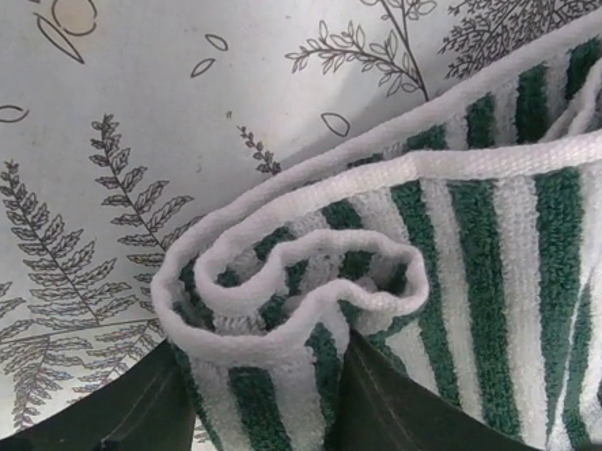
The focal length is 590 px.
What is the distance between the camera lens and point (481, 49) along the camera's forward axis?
14.0 cm

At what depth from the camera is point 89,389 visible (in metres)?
0.143

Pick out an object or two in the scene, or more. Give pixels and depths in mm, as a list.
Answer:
- towel (512,242): 130 mm

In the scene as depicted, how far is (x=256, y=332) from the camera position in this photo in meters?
0.119

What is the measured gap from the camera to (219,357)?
11.3cm

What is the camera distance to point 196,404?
12.5cm

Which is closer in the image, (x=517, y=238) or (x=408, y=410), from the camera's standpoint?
(x=408, y=410)

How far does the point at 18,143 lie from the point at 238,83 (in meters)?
0.043

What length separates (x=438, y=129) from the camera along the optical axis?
0.140m

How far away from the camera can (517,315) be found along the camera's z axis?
0.465 ft

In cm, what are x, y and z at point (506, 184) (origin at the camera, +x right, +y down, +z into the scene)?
(4.2, -0.8, 12.2)

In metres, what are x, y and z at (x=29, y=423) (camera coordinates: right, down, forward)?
(-0.068, 0.050, 0.140)

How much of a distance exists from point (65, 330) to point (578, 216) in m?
0.116

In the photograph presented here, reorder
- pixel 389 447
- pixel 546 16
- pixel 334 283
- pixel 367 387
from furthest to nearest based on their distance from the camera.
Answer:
pixel 546 16, pixel 334 283, pixel 367 387, pixel 389 447

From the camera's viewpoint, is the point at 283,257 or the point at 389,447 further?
the point at 283,257

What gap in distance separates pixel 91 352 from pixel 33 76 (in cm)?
6.7

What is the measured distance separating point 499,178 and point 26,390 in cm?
11.7

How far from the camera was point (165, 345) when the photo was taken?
0.396 ft
